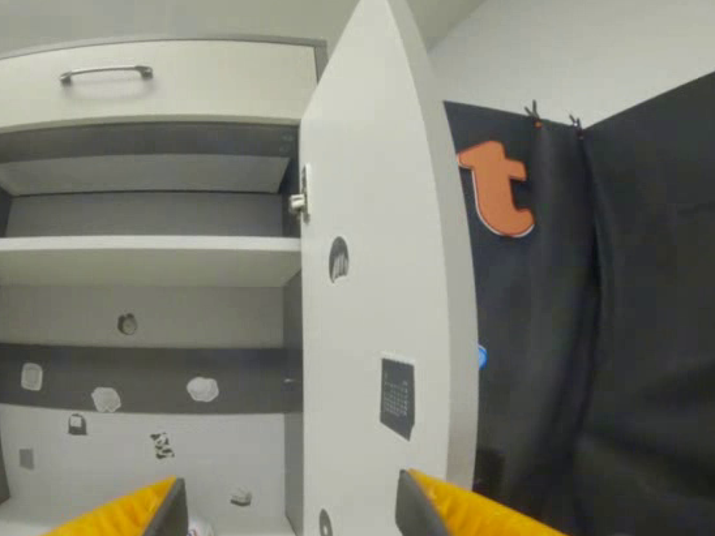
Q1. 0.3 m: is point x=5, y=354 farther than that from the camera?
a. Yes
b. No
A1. a. Yes

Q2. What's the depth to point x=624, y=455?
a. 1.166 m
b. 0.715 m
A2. b. 0.715 m

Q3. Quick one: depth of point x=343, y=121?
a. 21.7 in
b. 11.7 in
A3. b. 11.7 in

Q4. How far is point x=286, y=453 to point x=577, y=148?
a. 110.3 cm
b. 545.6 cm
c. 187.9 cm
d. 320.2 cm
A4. a. 110.3 cm

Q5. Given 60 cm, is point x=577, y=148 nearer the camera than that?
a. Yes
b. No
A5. b. No

